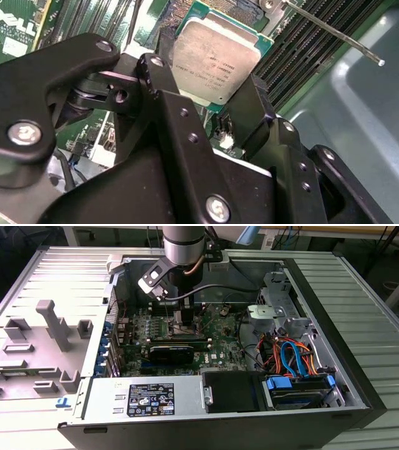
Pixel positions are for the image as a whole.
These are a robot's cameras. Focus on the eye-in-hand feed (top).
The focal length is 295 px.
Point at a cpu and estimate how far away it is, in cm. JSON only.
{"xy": [217, 65], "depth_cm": 14.9}
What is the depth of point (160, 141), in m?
0.082
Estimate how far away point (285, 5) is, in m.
0.168
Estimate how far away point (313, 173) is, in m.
0.095
